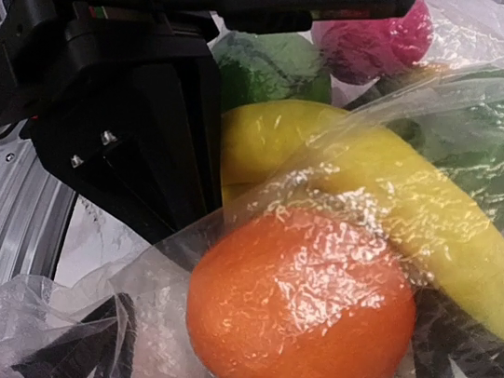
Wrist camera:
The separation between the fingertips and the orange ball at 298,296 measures 2 centimeters.
